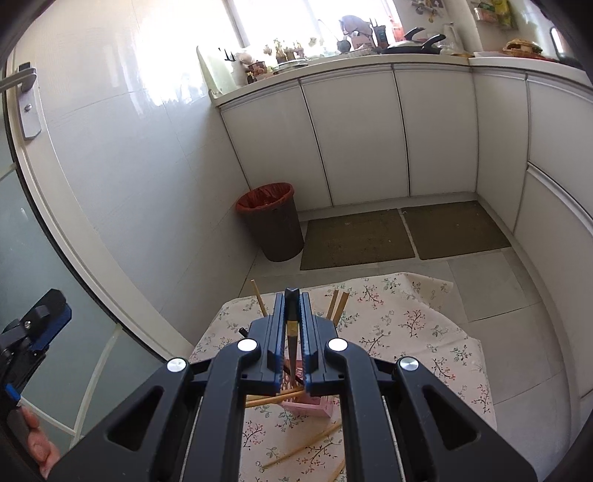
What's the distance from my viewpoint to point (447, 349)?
12.2 inches.

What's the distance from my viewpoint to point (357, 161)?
38.4 inches.

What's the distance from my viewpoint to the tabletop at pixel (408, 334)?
14.5 inches.

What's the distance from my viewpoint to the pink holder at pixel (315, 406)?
9.3 inches.

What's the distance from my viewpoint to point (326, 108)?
33.1 inches.

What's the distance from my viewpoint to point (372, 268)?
34.3 inches.

